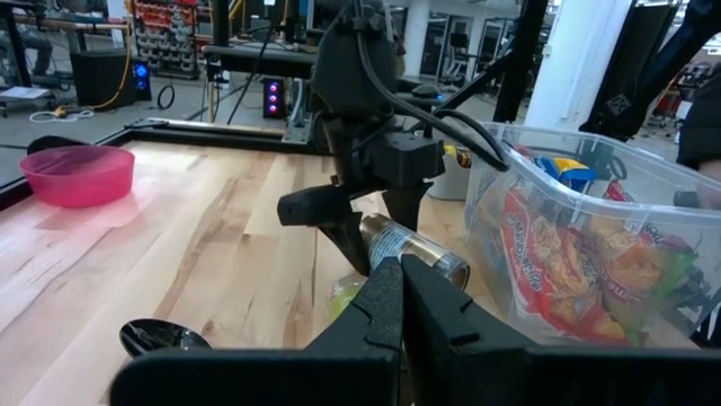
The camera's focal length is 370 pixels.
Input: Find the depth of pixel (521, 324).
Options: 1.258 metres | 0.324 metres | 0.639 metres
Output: 0.324 metres
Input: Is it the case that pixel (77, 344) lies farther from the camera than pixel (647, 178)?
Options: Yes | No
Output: No
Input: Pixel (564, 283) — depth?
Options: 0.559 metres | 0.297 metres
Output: 0.297 metres
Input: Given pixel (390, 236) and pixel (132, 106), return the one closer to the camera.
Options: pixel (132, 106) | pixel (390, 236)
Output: pixel (390, 236)
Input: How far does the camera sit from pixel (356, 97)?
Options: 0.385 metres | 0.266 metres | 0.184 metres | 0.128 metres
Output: 0.266 metres
